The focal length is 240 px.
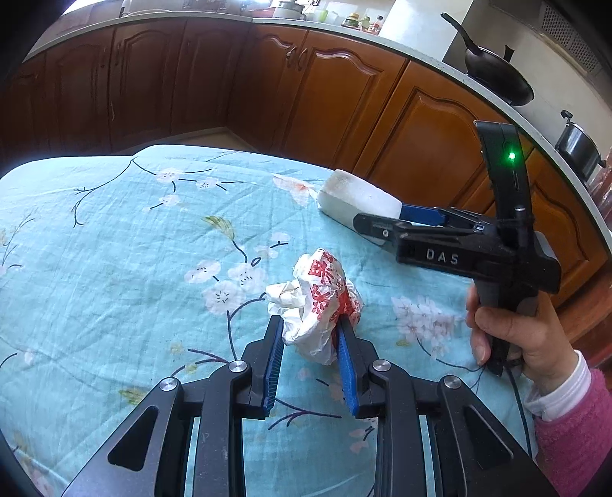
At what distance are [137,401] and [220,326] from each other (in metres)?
0.08

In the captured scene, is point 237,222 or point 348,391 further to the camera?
point 237,222

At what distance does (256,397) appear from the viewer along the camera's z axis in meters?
0.07

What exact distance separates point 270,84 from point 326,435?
1374mm

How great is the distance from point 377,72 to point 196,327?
3.161 feet

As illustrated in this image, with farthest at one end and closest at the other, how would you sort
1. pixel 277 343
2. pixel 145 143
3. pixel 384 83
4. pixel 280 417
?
pixel 145 143
pixel 384 83
pixel 280 417
pixel 277 343

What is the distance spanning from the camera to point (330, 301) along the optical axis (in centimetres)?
11.5

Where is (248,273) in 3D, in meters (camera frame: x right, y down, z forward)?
(-0.047, 0.012, 0.187)

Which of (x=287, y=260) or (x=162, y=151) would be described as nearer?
(x=287, y=260)

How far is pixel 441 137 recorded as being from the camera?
2.094 feet

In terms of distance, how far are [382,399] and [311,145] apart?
1127 millimetres

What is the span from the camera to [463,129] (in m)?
0.57

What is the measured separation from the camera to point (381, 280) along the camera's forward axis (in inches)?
9.06

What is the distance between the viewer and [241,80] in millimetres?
1112

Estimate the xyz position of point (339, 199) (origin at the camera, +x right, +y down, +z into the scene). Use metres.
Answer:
(0.034, -0.062, 0.241)

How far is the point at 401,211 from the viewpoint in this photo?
25.9 cm

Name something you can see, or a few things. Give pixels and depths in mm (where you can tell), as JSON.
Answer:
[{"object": "floral tablecloth", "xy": [114, 249], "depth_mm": 155}, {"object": "pot", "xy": [577, 145]}, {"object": "black pan", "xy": [497, 80]}]

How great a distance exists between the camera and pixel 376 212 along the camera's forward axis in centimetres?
24.2
